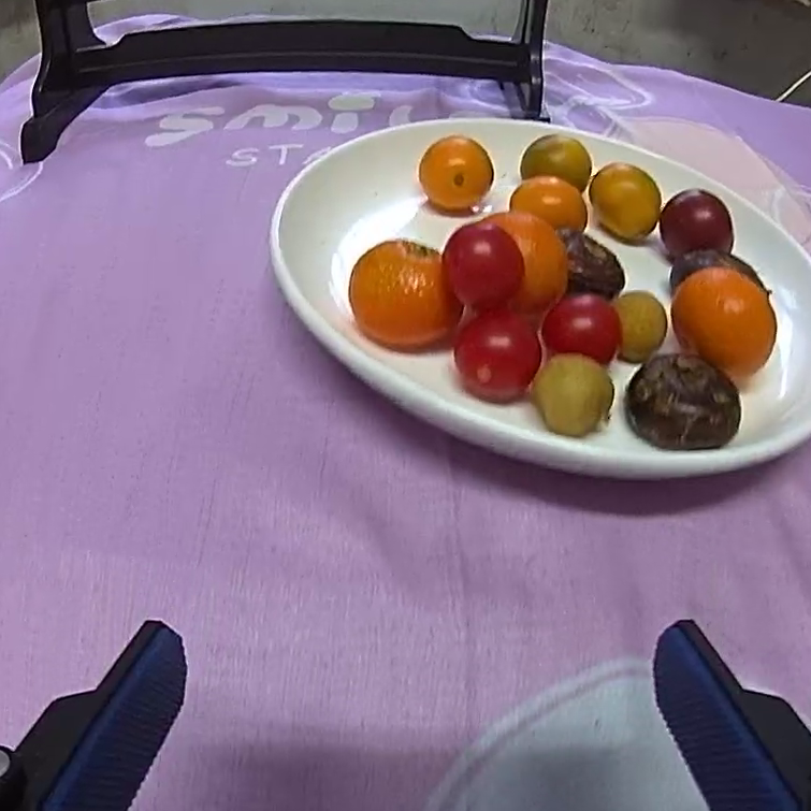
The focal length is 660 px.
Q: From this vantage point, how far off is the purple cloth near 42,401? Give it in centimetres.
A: Depth: 22.7 cm.
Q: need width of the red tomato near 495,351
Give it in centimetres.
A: My estimate is 3.0 cm.
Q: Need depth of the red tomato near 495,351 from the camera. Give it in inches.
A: It's roughly 8.6 in from the lens.
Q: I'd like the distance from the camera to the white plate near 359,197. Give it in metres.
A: Roughly 0.304 m.
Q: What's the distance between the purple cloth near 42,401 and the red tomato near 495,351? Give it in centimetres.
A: They're about 17.3 cm apart.
